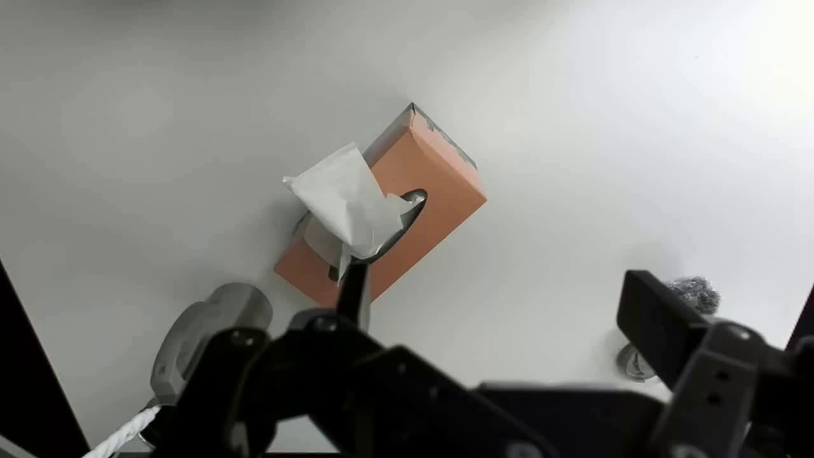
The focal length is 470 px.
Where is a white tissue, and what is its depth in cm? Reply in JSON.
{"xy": [354, 223], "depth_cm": 44.1}
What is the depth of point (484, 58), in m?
0.55
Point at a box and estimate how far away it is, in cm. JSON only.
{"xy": [416, 159], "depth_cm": 48.1}
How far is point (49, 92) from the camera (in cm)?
57.7
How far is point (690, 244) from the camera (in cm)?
66.6
